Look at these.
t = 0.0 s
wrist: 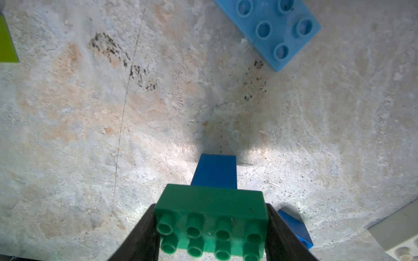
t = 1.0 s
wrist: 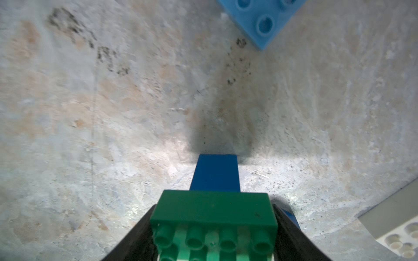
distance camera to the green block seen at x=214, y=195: 7.8 centimetres
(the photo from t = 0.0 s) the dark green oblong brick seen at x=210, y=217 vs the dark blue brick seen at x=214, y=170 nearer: The dark green oblong brick
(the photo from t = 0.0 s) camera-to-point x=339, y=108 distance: 10.8 centimetres
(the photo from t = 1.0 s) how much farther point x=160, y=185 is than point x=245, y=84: 3.9 centimetres
